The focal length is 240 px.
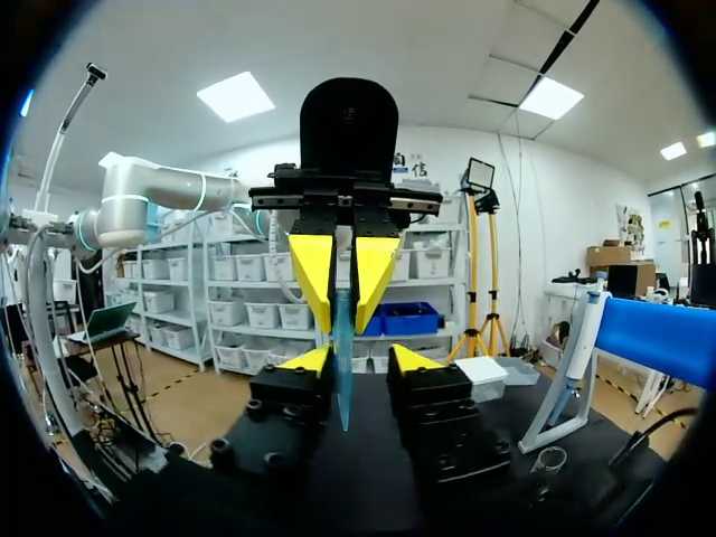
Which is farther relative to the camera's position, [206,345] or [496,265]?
[206,345]

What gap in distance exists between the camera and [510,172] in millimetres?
2193

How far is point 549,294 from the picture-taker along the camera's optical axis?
180.9 centimetres

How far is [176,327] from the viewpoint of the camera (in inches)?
85.64

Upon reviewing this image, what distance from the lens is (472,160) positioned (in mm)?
1448

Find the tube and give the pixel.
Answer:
(344, 386)

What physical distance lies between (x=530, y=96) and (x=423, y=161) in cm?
141.4

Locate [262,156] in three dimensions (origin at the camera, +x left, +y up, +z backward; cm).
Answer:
(121.0, 128.3, -245.9)

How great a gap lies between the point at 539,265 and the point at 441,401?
112.90 inches

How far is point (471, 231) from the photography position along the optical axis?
1.657 meters

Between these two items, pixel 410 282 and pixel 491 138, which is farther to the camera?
pixel 491 138

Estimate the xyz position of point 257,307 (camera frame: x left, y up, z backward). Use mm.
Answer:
(916, -389, -1898)

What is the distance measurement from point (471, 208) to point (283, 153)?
210.2cm

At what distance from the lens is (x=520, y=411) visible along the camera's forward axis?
341 millimetres

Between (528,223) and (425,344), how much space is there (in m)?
1.768

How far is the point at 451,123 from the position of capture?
2193 millimetres

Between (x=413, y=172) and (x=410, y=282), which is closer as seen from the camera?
(x=410, y=282)

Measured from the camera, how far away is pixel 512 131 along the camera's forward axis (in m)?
2.096
